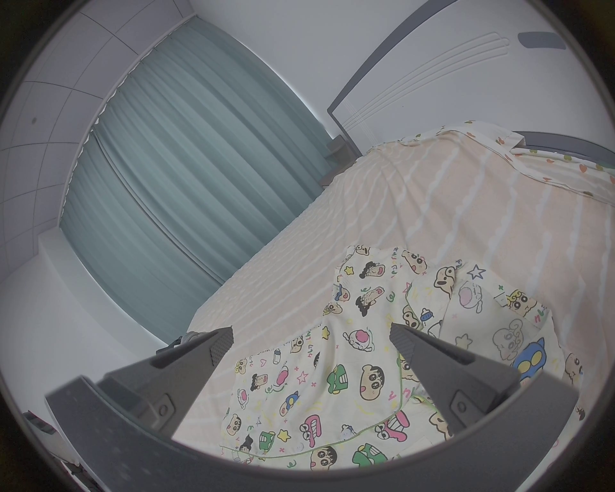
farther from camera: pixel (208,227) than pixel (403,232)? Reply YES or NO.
YES

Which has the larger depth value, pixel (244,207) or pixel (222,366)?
Looks like pixel (244,207).

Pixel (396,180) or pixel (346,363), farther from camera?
Farther: pixel (396,180)

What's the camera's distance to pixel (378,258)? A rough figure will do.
Roughly 339 mm from the viewpoint.

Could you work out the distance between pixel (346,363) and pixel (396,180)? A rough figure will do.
approx 420 mm

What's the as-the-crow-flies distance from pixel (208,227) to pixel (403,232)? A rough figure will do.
Roughly 1569 mm.

